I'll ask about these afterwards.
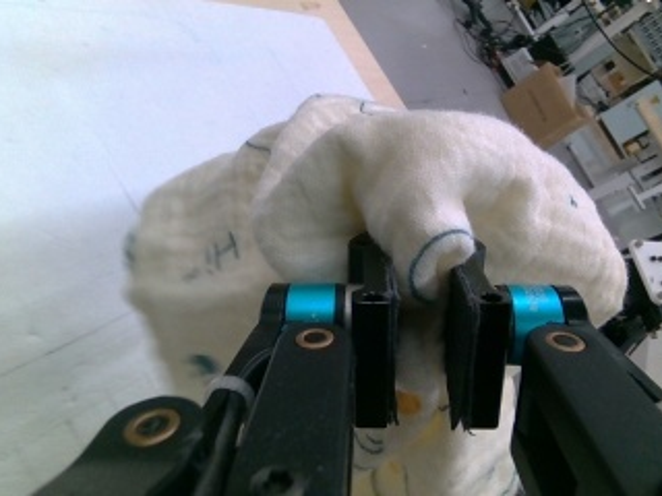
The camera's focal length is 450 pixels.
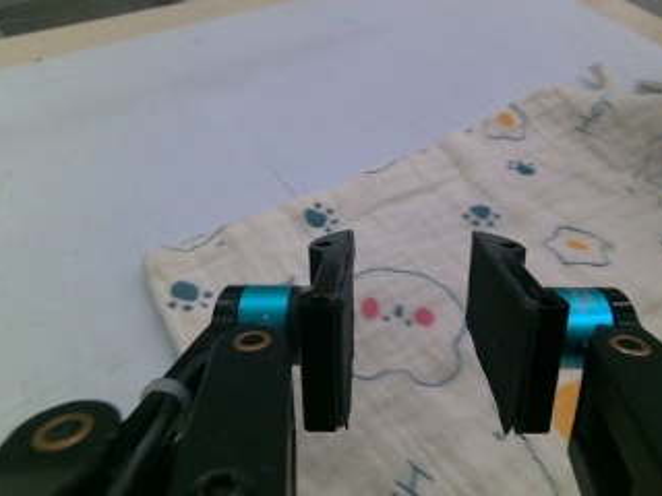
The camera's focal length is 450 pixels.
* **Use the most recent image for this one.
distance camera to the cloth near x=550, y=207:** 0.217 m
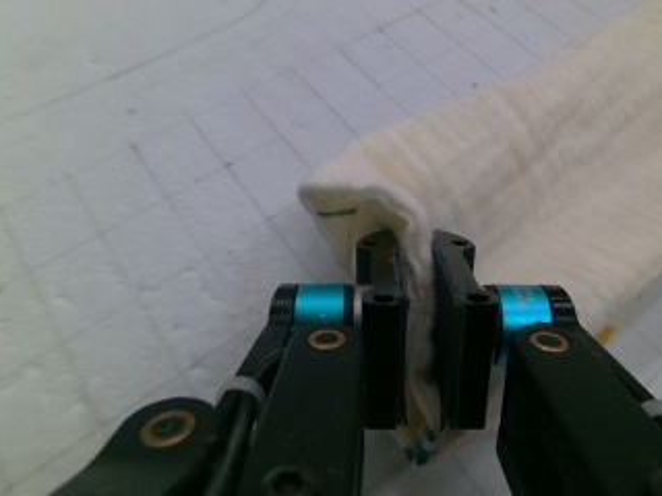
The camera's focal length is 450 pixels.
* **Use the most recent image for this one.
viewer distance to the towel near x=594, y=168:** 0.125 m
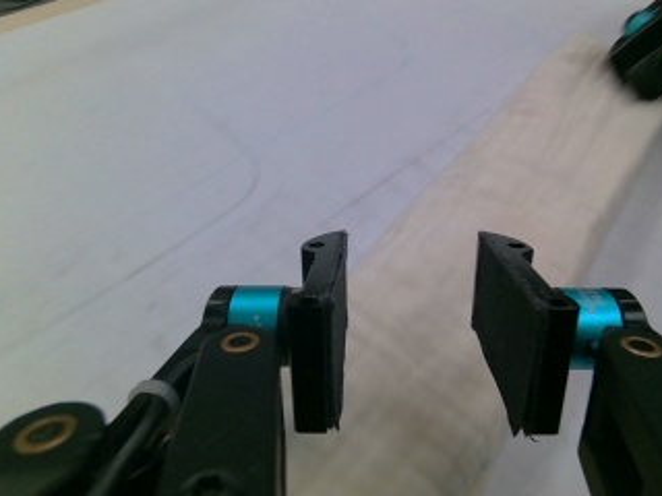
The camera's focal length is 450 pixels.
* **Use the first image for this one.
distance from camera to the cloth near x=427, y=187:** 0.091 m
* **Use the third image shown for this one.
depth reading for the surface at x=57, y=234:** 0.129 m
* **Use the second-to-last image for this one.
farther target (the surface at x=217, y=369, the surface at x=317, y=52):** The surface at x=317, y=52
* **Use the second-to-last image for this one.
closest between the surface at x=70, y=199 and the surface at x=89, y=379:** The surface at x=89, y=379
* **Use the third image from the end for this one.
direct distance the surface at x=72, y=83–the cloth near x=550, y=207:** 0.268 m
